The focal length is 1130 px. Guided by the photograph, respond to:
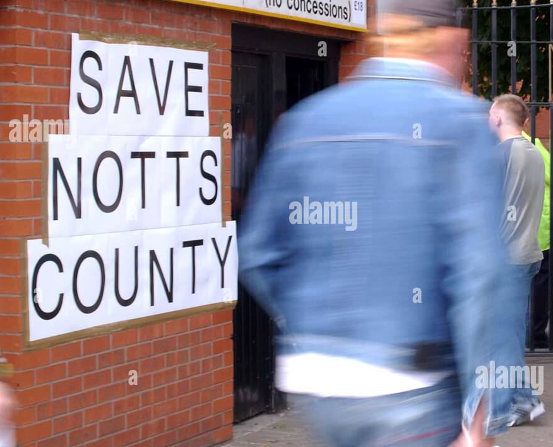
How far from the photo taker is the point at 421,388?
274cm

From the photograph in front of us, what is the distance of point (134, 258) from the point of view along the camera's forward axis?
6.03m

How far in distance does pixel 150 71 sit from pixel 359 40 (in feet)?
8.65

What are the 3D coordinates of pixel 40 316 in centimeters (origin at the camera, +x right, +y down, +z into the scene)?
(-111, 44, 537)

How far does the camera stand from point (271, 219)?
9.70ft

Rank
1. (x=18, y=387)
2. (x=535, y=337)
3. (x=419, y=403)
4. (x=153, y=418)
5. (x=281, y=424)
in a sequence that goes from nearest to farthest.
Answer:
(x=419, y=403) < (x=18, y=387) < (x=153, y=418) < (x=281, y=424) < (x=535, y=337)

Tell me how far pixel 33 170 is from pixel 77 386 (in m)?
1.11

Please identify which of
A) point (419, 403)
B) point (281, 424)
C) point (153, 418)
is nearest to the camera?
point (419, 403)

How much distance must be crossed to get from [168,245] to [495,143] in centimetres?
348

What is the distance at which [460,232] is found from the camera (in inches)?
107

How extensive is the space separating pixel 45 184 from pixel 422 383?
310 cm

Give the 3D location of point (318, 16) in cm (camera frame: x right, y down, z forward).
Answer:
(29, -140, 770)

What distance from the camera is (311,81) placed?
836cm

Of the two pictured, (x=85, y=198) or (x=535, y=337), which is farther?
(x=535, y=337)

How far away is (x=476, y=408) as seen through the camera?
108 inches

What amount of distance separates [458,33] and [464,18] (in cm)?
684

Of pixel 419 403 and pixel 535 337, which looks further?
pixel 535 337

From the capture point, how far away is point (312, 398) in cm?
284

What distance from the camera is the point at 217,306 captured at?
6817mm

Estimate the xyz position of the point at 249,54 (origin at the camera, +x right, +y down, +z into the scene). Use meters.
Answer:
(-0.18, -1.11, 7.48)

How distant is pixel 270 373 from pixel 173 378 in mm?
1522

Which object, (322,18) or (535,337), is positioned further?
(535,337)

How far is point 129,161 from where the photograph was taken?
6009mm
